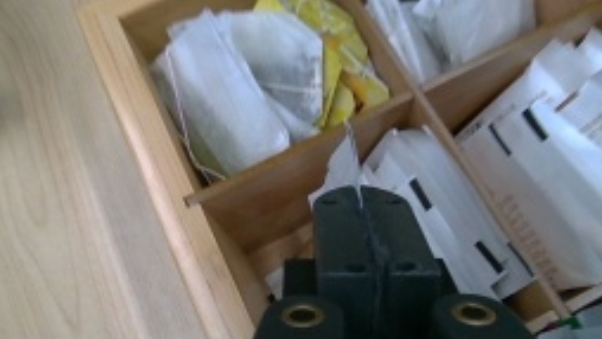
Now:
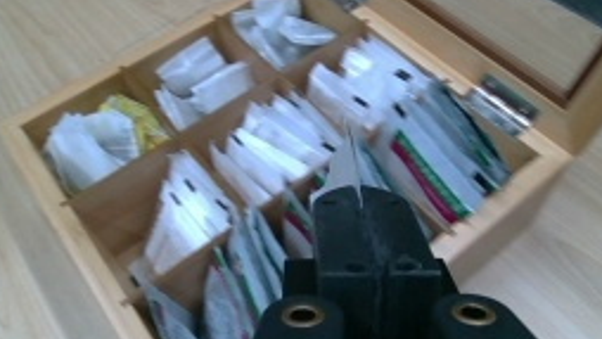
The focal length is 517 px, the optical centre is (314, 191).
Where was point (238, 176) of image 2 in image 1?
[533, 205]
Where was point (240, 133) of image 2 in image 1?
[539, 110]
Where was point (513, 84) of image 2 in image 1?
out of view
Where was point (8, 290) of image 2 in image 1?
[79, 266]
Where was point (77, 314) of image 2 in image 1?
[178, 330]
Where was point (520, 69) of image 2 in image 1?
out of view
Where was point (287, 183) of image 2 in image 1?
out of view
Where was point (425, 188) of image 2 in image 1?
out of view
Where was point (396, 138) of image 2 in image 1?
out of view
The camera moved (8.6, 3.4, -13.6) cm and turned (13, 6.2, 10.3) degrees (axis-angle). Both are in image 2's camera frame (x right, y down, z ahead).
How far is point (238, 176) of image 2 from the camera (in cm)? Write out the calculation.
Match in image 1: (533, 205)
Lens distortion: small
Corrected for the turn = (533, 205) rotated by (-13, -6.2, -10.3) degrees = (483, 287)
Disparity in x = 483 - 238 = 245 px
Pixels from centre = 483 - 314 = 169 px
Depth = (focal length · move right - pixels from centre · move ahead) / disparity = (517 · 8.6 - 169 · (-13.6)) / 245 = (4446.2 - (-2298.4)) / 245 = 6744.6 / 245 = 27.5 cm
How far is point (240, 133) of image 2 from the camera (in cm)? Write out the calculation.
Match in image 1: (539, 110)
Lens distortion: small
Corrected for the turn = (539, 110) rotated by (-13, -6.2, -10.3) degrees = (465, 196)
Disparity in x = 465 - 240 = 225 px
Pixels from centre = 465 - 314 = 151 px
Depth = (focal length · move right - pixels from centre · move ahead) / disparity = (517 · 8.6 - 151 · (-13.6)) / 225 = (4446.2 - (-2053.6)) / 225 = 6499.8 / 225 = 28.9 cm
